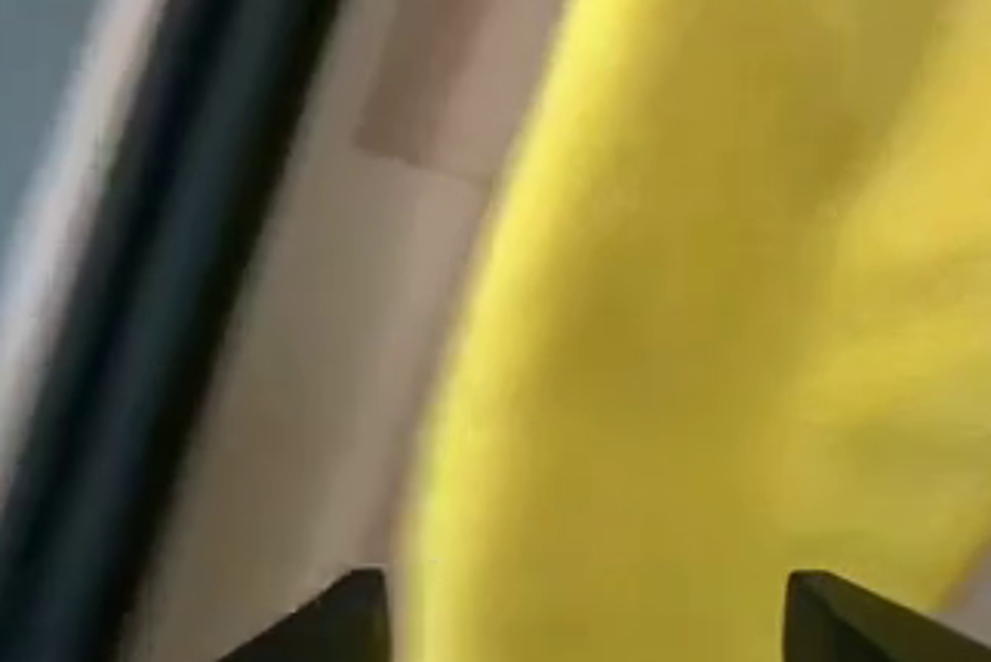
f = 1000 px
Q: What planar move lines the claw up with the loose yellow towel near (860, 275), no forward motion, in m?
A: 0.038 meters right, 0.030 meters up
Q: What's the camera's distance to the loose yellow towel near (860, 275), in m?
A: 0.134 meters
